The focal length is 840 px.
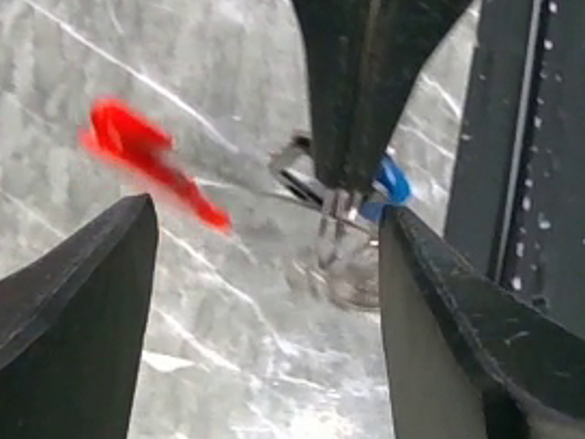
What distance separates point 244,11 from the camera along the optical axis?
0.397m

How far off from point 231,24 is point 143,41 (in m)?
0.042

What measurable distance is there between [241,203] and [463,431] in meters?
0.314

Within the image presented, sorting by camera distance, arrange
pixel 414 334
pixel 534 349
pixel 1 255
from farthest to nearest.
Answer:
pixel 1 255
pixel 414 334
pixel 534 349

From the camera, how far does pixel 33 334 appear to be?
8.9 centimetres

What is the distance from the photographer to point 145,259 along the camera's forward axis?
14.4cm

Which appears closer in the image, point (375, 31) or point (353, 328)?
point (375, 31)

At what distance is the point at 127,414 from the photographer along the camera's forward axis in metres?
0.135

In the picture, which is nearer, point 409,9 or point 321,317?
point 409,9

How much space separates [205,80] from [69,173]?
2.94 inches

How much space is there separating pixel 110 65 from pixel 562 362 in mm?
331

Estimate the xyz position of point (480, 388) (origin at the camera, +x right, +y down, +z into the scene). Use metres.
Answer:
(0.016, 0.014, 0.074)

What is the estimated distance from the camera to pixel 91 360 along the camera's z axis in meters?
0.109

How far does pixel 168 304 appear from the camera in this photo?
0.379m

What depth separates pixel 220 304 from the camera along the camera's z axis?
0.383m

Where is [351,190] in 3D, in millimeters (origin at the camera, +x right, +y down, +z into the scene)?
(11, -6, 163)

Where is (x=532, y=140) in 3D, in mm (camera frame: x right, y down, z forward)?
(119, -39, 416)

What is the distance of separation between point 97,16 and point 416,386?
318mm

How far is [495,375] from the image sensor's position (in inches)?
3.10

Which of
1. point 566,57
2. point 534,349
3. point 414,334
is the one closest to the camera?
point 534,349

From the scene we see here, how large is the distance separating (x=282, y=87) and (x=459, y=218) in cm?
10.6

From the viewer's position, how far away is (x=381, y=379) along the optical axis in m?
0.392

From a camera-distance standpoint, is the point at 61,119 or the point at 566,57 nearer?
the point at 61,119
